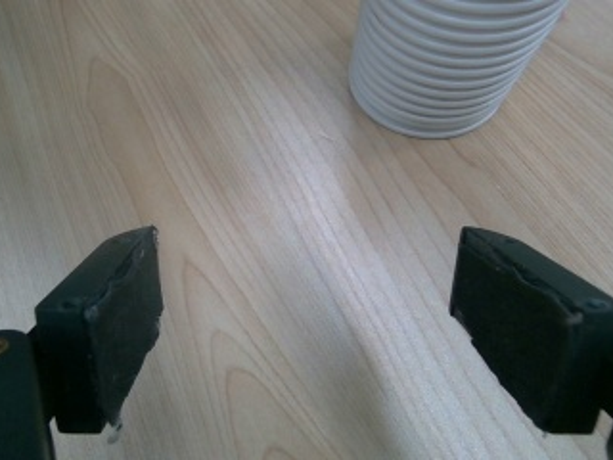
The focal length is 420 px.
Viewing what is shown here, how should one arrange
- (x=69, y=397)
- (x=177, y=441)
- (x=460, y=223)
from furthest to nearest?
(x=460, y=223) > (x=177, y=441) > (x=69, y=397)

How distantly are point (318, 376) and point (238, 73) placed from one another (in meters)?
0.15

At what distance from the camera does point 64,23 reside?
219 mm

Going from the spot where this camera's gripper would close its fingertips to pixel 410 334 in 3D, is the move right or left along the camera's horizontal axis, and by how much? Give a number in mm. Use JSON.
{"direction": "right", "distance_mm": 38}

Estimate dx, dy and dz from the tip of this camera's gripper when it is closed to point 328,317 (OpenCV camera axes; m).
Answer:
(0.008, 0.026, 0.046)

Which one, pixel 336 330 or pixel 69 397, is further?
pixel 336 330

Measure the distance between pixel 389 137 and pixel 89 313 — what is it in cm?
15.8

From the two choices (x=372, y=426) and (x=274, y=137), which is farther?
(x=274, y=137)

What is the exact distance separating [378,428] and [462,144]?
12.4 centimetres

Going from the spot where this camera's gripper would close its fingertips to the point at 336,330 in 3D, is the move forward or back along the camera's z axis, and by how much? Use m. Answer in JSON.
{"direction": "forward", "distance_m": 0.044}

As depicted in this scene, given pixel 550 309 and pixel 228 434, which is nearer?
pixel 550 309

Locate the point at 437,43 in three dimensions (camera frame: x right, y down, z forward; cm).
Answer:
(4.5, -6.4, 14.6)

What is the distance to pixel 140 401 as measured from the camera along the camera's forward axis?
0.476 ft

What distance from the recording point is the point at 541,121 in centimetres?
19.6

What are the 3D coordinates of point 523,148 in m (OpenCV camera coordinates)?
(0.095, -0.036, 0.191)

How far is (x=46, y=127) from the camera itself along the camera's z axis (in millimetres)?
191

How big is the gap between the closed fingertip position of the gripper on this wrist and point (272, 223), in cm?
6.3

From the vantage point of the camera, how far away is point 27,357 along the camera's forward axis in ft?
0.19

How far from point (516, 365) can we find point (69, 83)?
22.4cm

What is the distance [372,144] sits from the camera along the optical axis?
0.623 feet

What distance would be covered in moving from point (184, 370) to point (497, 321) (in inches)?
4.32

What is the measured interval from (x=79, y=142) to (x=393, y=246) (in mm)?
151

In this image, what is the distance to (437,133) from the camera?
18.9cm

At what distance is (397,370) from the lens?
0.15 meters

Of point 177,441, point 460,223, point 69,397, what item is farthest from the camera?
point 460,223

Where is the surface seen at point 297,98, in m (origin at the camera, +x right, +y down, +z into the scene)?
(-0.005, -0.063, 0.200)

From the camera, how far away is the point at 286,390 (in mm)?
148
